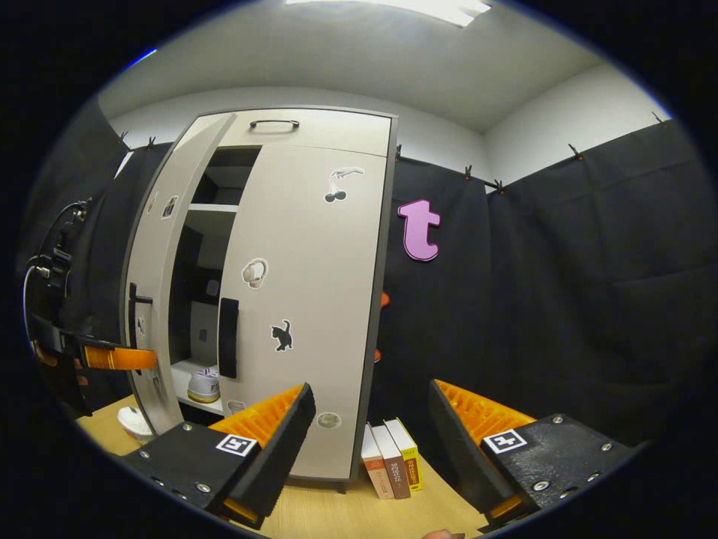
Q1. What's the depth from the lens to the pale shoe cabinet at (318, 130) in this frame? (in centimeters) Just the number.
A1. 32.8

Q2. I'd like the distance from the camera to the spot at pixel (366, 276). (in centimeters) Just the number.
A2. 28.1

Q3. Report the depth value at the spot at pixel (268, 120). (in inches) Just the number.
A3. 12.6

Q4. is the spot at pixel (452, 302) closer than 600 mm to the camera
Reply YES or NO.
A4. NO

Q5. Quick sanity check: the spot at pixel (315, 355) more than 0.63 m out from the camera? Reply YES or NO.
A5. NO

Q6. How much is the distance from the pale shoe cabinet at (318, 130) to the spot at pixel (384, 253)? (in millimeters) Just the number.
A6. 257

